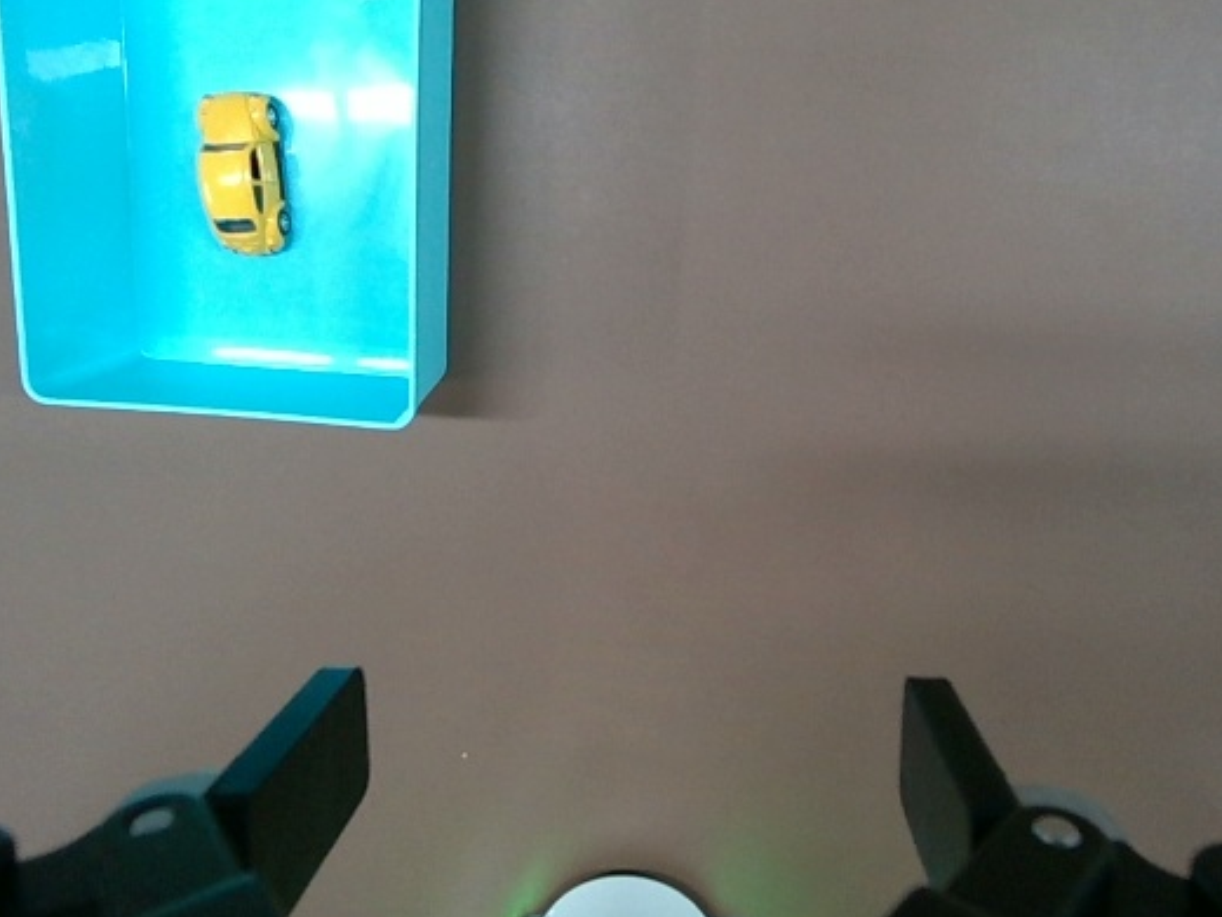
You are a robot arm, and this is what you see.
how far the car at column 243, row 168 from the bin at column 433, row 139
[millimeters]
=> 131 millimeters
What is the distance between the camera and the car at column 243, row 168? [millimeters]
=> 587 millimeters
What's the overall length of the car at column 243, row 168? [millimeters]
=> 105 millimeters
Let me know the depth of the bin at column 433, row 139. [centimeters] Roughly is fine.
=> 57 centimeters
